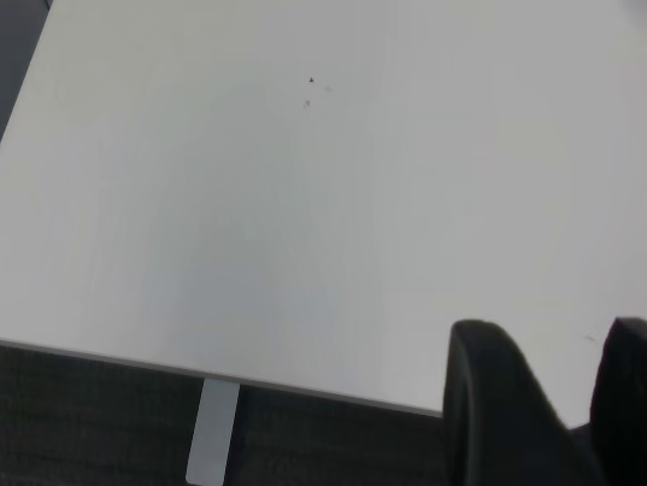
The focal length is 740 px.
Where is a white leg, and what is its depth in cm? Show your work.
Location: (206, 467)
Endpoints: (194, 430), (230, 436)
Size in the image = sqrt((230 - 194)^2 + (436 - 430)^2) = 36 px
True size ≈ 5.5 cm
Distance from the camera = focal length * true size / size in the image = 740 * 5.5 / 36 = 113.1 cm
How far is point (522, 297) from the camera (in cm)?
49.2
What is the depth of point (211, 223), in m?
0.523
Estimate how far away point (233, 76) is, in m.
0.580
